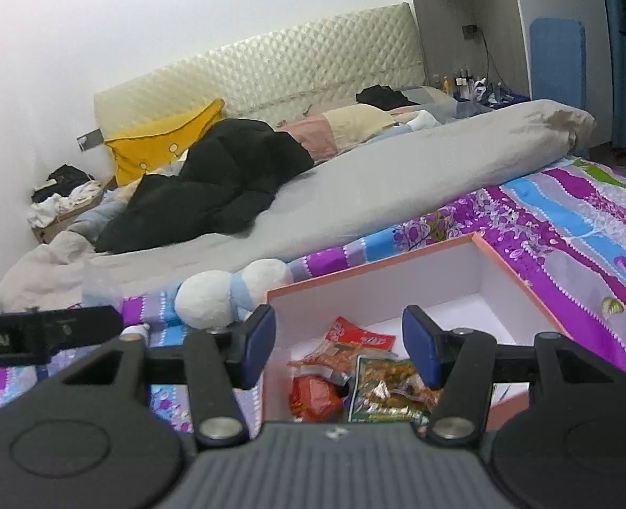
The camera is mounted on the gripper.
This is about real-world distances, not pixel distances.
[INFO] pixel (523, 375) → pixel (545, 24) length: 198 cm.
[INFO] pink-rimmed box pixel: (508, 273)
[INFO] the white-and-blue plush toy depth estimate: 68 cm.
